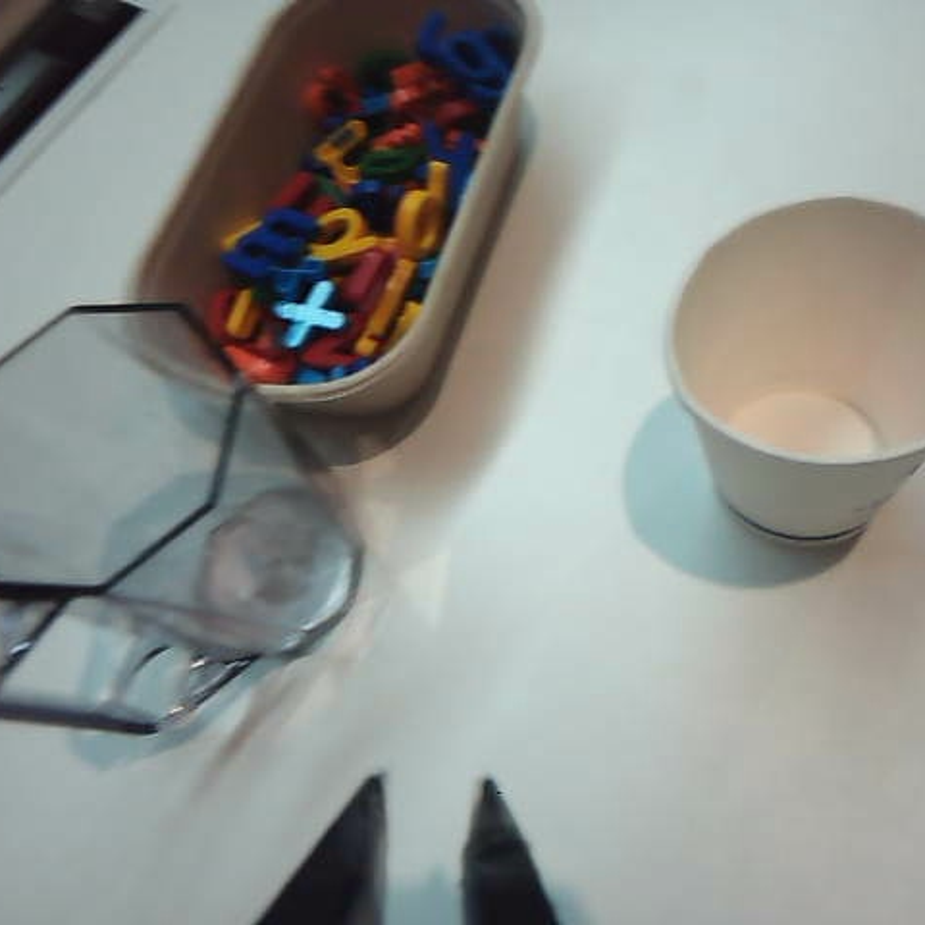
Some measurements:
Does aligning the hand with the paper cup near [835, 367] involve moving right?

yes

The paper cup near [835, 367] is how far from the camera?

26.5cm

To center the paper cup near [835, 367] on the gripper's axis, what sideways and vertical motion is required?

right by 10.5cm; down by 2.3cm

